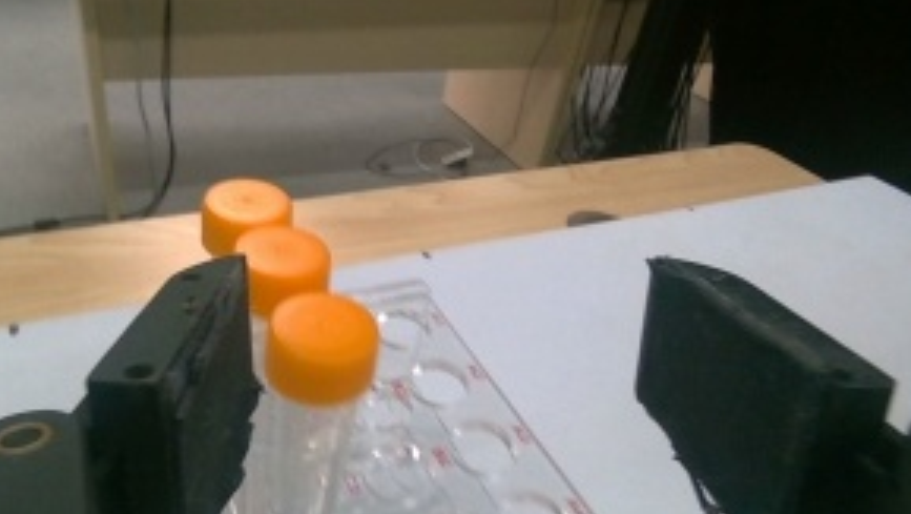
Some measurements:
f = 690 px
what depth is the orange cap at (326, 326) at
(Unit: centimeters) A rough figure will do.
13 centimeters.
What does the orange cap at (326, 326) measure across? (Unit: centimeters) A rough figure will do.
Maybe 2 centimeters.
